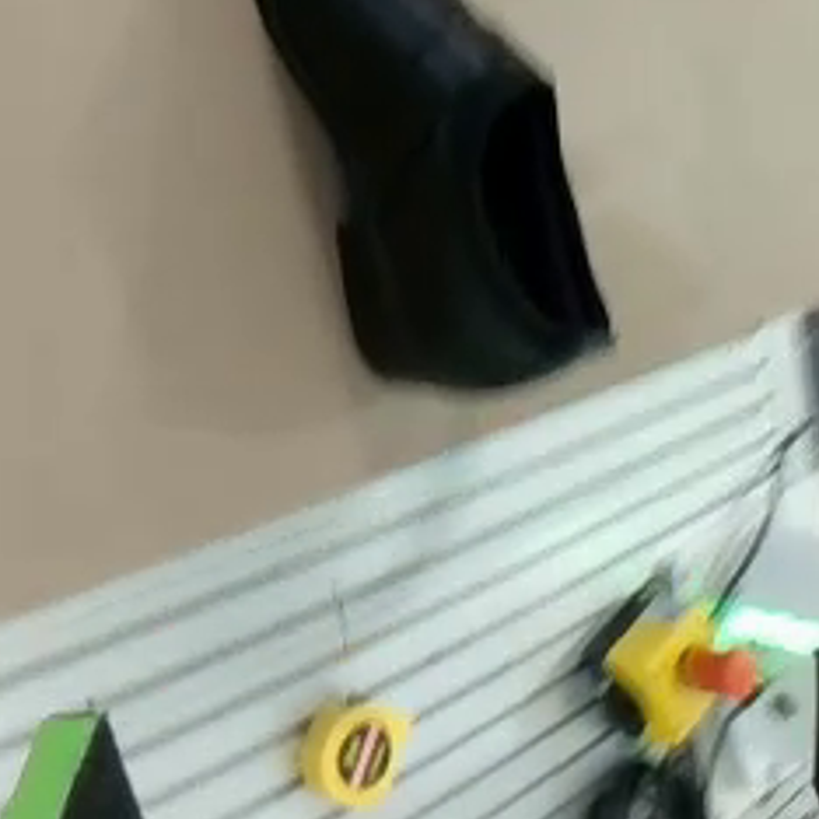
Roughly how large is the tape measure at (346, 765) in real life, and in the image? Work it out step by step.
Actual size ≈ 6.0 cm
Edges: (334, 804), (368, 701)
Size in pixels = √((368 − 334)² + (804 − 701)²) = 108 px
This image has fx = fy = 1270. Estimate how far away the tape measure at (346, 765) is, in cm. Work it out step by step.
Depth = focal length × actual size ÷ size in pixels = 1270 × 6.0 ÷ 108 = 70.6 cm
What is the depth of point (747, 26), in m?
0.760
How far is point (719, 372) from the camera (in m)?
0.977
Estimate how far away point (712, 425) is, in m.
0.968
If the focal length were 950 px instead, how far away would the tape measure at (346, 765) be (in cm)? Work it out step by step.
Depth = focal length × actual size ÷ size in pixels = 950 × 6.0 ÷ 108 = 52.8 cm
